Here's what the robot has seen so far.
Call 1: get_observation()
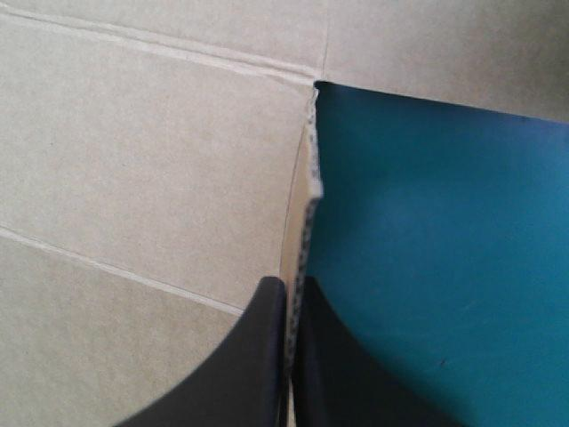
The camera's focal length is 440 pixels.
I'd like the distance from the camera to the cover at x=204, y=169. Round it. 19 centimeters
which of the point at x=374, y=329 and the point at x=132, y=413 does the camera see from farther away the point at x=132, y=413
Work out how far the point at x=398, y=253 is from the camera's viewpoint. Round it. 17 centimeters
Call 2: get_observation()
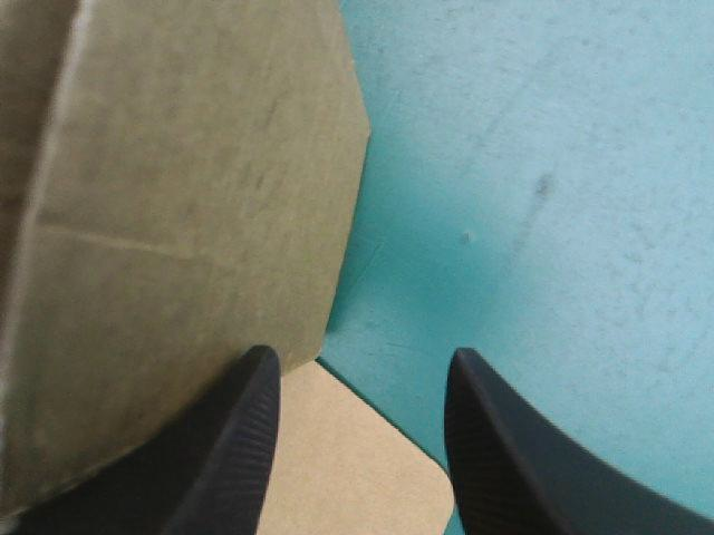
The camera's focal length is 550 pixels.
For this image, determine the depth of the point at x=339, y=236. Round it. 22 centimeters
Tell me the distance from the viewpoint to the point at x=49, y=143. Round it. 6 centimeters
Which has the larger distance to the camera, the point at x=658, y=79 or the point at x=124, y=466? the point at x=658, y=79
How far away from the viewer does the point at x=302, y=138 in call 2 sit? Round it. 14 centimeters
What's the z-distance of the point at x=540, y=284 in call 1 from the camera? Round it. 16 centimeters
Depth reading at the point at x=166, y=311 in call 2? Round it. 9 centimeters
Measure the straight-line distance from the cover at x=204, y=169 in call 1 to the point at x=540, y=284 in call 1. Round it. 14 centimeters
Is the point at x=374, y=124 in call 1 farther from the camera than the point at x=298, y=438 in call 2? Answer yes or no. no
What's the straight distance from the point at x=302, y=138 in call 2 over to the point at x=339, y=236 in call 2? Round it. 9 centimeters
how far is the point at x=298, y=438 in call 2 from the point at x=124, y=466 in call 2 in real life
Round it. 19 centimeters
